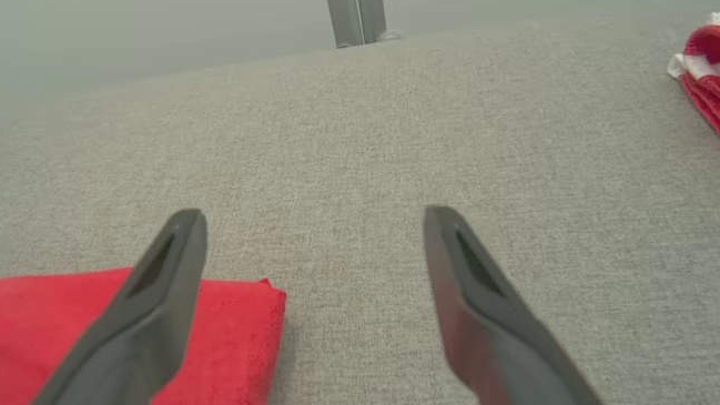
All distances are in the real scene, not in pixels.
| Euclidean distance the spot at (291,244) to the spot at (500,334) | 19.4 cm. |
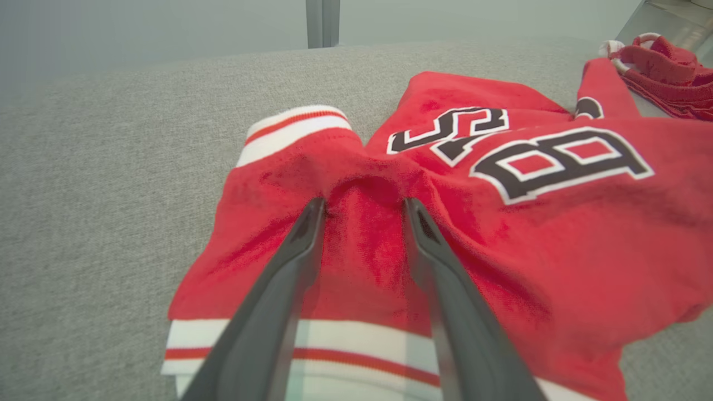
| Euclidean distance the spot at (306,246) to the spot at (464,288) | 4.6 cm. |
